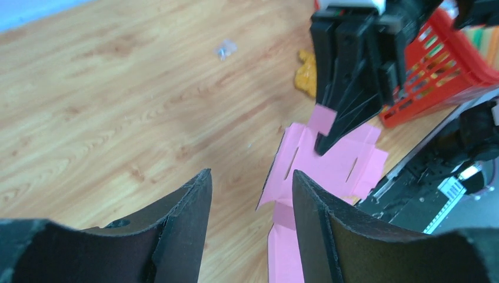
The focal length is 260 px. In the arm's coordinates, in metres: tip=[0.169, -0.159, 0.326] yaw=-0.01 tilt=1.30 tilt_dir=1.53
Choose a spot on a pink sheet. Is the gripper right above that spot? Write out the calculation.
Pink sheet: at (345, 171)
Where the gripper would land: (232, 225)
Error right in the picture ≈ 0.124 m
Error up in the picture ≈ 0.045 m
Picture right, in the arm's axes = (cos(yaw), sin(yaw)) = (cos(-0.01), sin(-0.01)) = (1.000, -0.010)
Picture up, in the arm's axes = (-sin(yaw), cos(yaw)) = (0.010, 1.000)
Move = error right × picture right + error up × picture up = 0.124 × (1.000, -0.010) + 0.045 × (0.010, 1.000) = (0.124, 0.044) m
Goal = tip + move = (0.169, -0.159) + (0.124, 0.044) = (0.293, -0.115) m
Distance to move = √(0.124² + 0.044²) = 0.132 m
Lined up (within 0.02 m)? 0.132 ≥ 0.02, so no
